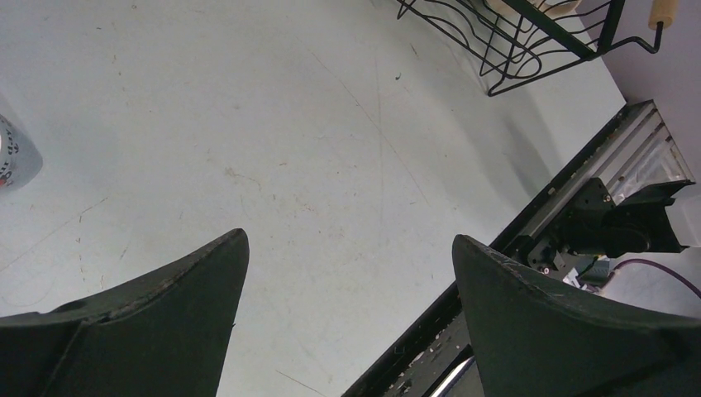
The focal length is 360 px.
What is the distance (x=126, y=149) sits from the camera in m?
0.33

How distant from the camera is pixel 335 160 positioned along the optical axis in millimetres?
406

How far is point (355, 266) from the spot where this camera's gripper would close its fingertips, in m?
0.26

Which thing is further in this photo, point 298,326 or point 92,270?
point 298,326

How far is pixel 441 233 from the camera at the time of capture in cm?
44.9

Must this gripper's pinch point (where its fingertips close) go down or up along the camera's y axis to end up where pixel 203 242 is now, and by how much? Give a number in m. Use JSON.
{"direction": "down", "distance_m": 0.024}

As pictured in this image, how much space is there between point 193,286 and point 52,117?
0.32 metres

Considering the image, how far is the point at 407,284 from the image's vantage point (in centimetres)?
42.6

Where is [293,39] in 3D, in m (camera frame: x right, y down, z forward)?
(-0.066, -0.182, 0.400)

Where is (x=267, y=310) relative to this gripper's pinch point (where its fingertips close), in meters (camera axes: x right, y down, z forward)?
(-0.086, 0.096, 0.217)

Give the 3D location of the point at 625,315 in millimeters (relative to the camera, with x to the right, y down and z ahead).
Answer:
(51, 21, 66)

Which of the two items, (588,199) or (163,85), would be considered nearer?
(163,85)

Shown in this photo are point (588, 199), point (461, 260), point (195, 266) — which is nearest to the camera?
point (195, 266)

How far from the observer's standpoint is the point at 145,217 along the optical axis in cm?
33.3

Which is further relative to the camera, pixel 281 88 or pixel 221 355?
pixel 281 88

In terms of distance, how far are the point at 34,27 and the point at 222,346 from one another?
0.37 metres

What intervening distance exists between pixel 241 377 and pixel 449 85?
42.4 centimetres

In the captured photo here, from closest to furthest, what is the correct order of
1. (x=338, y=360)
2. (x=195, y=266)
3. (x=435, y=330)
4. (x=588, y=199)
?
1. (x=195, y=266)
2. (x=338, y=360)
3. (x=435, y=330)
4. (x=588, y=199)

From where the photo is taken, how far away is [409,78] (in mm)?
450

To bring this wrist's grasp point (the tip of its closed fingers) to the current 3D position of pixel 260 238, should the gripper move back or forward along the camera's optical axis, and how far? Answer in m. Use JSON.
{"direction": "forward", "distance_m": 0.220}

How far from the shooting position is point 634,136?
0.60 meters

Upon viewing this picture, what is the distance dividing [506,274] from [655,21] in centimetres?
38.3

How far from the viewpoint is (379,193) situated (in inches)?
16.64

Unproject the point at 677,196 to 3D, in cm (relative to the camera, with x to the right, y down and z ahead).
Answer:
(34.8, -0.4, 37.7)

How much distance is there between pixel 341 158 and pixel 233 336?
0.720 feet

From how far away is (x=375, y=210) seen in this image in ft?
1.38

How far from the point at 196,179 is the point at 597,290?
579mm
